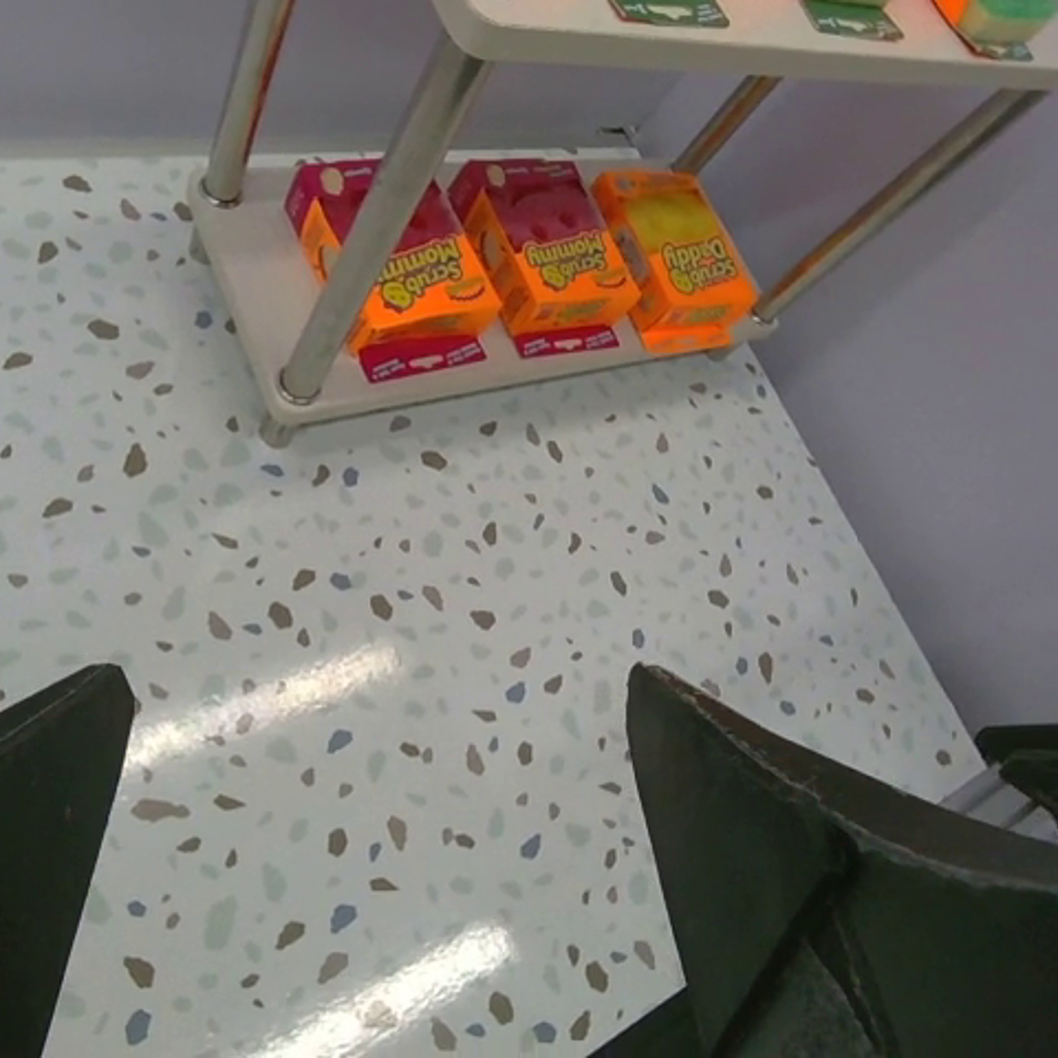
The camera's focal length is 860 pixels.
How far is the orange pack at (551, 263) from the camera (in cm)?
66.7
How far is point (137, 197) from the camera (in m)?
0.644
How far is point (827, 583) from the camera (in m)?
0.773
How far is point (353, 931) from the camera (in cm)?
50.0
